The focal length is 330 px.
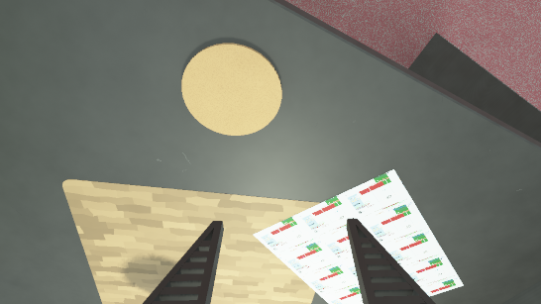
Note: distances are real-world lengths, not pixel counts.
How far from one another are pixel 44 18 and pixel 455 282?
2.098 feet

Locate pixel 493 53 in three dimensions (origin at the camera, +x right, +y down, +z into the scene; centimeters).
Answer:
(76.7, -33.7, 109.4)

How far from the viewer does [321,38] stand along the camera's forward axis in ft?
0.980

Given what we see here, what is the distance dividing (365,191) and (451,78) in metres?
0.683

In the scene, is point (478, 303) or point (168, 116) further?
point (478, 303)

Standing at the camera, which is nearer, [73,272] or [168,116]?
[168,116]

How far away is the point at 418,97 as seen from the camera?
33.1 cm

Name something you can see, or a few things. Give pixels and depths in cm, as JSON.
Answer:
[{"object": "coaster", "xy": [231, 89], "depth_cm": 32.7}]

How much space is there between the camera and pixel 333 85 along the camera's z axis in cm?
32.6

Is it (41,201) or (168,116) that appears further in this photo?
(41,201)

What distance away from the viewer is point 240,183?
0.406 m

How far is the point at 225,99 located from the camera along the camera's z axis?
334 mm

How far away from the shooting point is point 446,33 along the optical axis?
1.058m

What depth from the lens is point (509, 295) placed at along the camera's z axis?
0.544 meters

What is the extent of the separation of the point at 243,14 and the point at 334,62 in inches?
3.74

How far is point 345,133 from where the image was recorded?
35.9cm

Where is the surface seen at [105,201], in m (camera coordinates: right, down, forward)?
(-0.209, 0.063, 0.427)

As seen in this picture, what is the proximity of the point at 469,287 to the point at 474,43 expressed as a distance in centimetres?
87.8
